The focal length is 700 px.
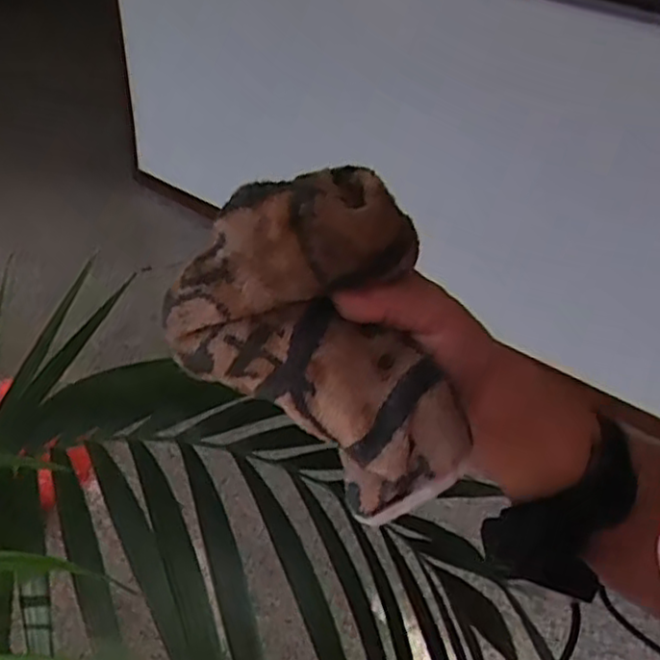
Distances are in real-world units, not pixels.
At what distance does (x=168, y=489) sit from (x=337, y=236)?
23.1 centimetres

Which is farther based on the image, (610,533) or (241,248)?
(610,533)

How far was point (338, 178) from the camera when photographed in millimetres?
318

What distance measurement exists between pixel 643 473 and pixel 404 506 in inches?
6.35

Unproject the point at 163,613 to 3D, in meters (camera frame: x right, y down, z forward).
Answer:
(-0.100, 0.170, 0.419)

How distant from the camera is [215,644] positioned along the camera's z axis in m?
0.41

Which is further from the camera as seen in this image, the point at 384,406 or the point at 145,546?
the point at 145,546

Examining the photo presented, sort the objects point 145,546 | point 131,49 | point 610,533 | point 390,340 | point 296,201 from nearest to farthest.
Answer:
point 296,201 < point 390,340 < point 610,533 < point 145,546 < point 131,49

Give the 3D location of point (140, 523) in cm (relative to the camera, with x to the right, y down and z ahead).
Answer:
(-11.6, 11.9, 43.1)

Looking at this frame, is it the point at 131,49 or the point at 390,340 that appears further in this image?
the point at 131,49

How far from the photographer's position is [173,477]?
43.7cm

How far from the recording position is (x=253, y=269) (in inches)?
11.19

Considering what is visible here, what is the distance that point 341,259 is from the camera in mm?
285

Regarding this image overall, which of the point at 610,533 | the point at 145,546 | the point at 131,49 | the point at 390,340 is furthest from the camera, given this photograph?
the point at 131,49

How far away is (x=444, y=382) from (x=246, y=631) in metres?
0.21

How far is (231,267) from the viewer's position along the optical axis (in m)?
0.29

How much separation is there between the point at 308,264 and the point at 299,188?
3.0 cm

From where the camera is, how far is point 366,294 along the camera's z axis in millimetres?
298

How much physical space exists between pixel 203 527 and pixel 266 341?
179mm

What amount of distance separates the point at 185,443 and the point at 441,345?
0.21 meters

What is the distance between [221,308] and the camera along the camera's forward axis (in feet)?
0.95

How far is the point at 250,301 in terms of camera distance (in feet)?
0.94

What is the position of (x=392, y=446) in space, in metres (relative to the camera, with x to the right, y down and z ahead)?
(0.026, 0.049, 0.293)
